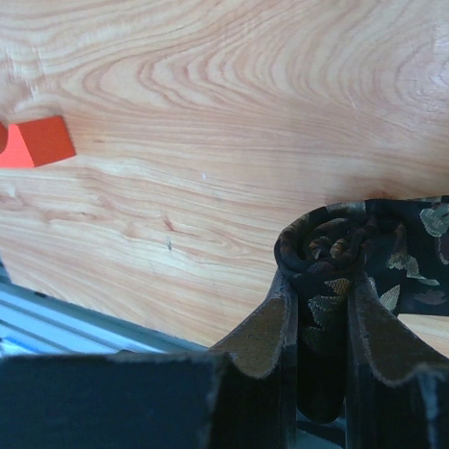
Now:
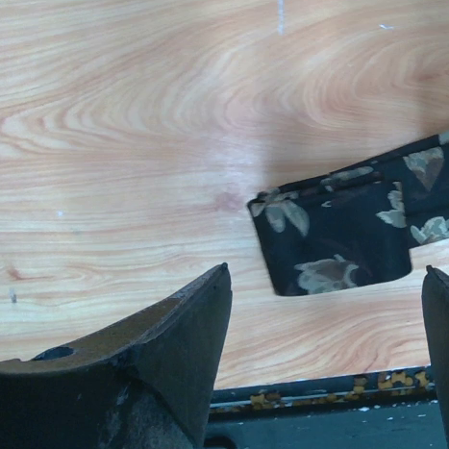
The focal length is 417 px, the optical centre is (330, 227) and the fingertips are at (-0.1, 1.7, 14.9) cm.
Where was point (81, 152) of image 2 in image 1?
[223, 111]
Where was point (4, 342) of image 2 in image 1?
[164, 280]
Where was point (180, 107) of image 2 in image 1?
[336, 65]
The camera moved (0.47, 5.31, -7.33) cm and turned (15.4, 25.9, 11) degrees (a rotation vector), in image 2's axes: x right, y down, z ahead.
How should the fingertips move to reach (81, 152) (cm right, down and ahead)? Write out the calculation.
Same point in image 1: (223, 111)
Lens distortion: small
With the camera's turn undone = (223, 111) rotated by (-15.4, -25.9, -11) degrees = (-30, 261)
Shift in x = -30 - 81 = -111 px
Pixels from centre = -30 - 330 = -360 px
Depth = (focal length · move right - pixels from centre · move ahead) / shift = (417 · 0.47 - (-360) · (-7.33)) / (-111) = (195.99 - 2638.8) / (-111) = -2442.81 / (-111) = 22.0 cm
Right of the camera ≈ -13.3 cm
Down from the camera ≈ -4.0 cm
Offset = (right, down, depth) - fingertips = (-13.3, -4.0, 22.0) - (-0.1, 1.7, 14.9) = (-13.2, -5.7, 7.1) cm
Between the fingers? no
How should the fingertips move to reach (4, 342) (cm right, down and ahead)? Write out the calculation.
Same point in image 1: (164, 280)
Lens distortion: small
With the camera's turn undone = (164, 280) rotated by (-15.4, -25.9, -11) degrees = (-129, 523)
Shift in y = 523 - 342 = 181 px
Pixels from centre = 523 - 227 = 296 px
Depth = (focal length · move down - pixels from centre · move ahead) / shift = (417 · 5.31 - 296 · (-7.33)) / 181 = (2214.27 - (-2169.68)) / 181 = 4383.95 / 181 = 24.2 cm
Right of the camera ≈ -19.2 cm
Down from the camera ≈ 6.8 cm
Offset = (right, down, depth) - fingertips = (-19.2, 6.8, 24.2) - (-0.1, 1.7, 14.9) = (-19.1, 5.1, 9.3) cm
Between the fingers? no
